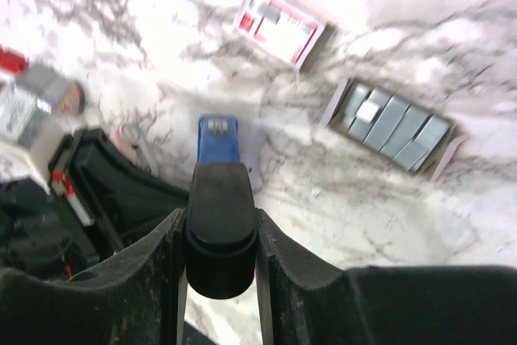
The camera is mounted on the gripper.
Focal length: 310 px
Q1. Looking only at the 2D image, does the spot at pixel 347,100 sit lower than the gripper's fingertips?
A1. no

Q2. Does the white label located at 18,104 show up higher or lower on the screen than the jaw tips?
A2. higher

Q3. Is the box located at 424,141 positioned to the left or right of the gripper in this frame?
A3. right

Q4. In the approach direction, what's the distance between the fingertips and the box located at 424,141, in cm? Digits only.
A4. 6.3

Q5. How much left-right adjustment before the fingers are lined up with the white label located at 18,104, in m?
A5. left 0.113

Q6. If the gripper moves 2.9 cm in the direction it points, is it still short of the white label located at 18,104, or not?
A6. yes

